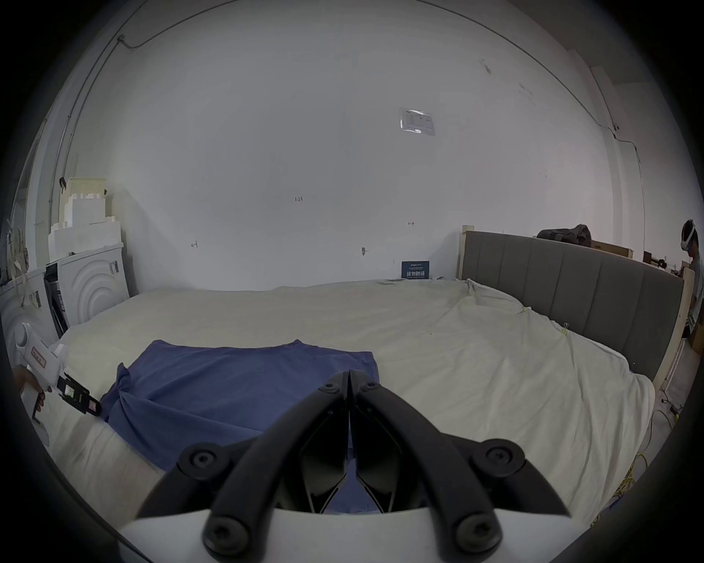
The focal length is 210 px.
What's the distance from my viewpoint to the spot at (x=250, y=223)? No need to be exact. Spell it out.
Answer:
one hundred centimetres
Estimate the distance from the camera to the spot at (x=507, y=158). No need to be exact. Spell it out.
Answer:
one hundred seven centimetres
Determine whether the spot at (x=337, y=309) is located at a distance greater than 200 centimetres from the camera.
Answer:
nope
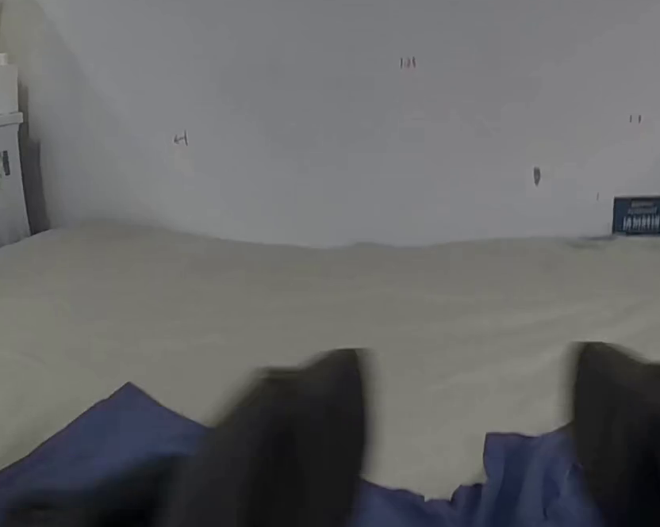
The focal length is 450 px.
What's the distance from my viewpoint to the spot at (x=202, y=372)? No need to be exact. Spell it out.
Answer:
sixty-six centimetres
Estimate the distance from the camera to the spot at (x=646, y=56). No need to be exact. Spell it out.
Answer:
eighty-six centimetres
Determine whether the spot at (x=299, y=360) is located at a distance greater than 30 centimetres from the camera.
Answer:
yep
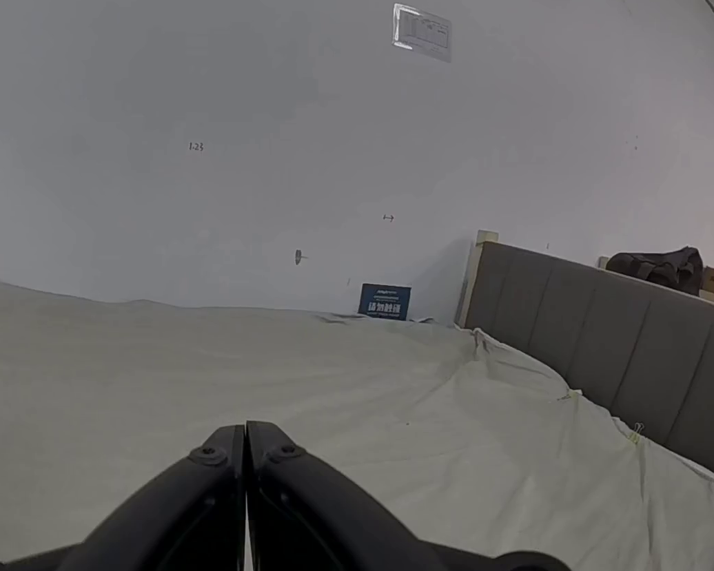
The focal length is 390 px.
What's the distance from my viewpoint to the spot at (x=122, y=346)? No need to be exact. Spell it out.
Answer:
sixty-eight centimetres
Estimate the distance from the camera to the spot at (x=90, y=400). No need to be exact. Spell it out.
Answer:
forty-eight centimetres
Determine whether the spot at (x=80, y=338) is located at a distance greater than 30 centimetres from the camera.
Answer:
yep
